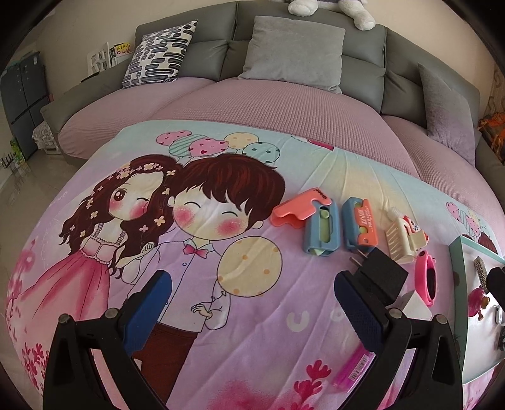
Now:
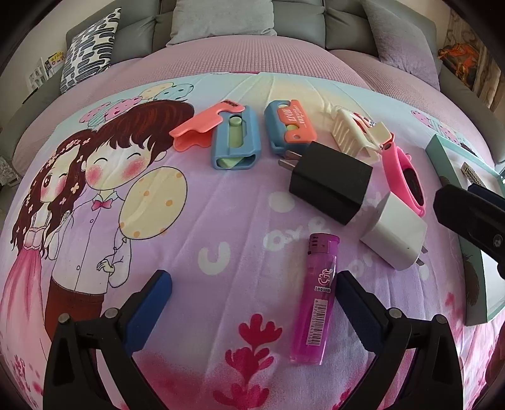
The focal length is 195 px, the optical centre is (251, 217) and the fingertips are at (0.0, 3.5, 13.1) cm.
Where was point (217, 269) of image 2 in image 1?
[299, 329]
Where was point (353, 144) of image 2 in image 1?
[399, 250]
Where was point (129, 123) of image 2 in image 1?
[222, 174]
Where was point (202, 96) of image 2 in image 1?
[289, 166]
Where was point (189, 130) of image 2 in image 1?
[289, 213]
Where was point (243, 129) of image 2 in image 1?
[330, 224]
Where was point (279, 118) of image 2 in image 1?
[355, 219]
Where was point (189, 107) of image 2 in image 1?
[280, 178]
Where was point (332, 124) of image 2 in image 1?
[388, 225]
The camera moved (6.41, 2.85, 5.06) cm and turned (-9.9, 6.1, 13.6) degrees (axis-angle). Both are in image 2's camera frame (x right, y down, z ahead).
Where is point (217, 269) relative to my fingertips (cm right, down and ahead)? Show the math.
Same point in image 1: (299, 329)
Lens distortion: too large to triangulate
Depth by eye: about 11.2 cm
Right of the camera = (x - centre x) * depth / focal length = (217 - 251) * 11.2 / 195 = -2.0 cm
Down from the camera = (y - centre y) * depth / focal length = (269 - 217) * 11.2 / 195 = 3.0 cm
Offset = (right, down, depth) - fingertips = (-2.0, 3.0, 11.2) - (0.0, 3.5, 13.1) = (-2.0, -0.5, -1.9) cm
Between the fingers? maybe
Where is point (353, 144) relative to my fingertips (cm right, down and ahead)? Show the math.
Same point in image 1: (399, 250)
Lens distortion: too large to triangulate
Depth by eye: about 13.8 cm
Right of the camera: about 8.4 cm
Down from the camera: about -6.1 cm
Offset = (right, down, depth) - fingertips = (8.4, -6.1, 13.8) - (0.0, 3.5, 13.1) = (8.4, -9.6, 0.7) cm
Between the fingers? no
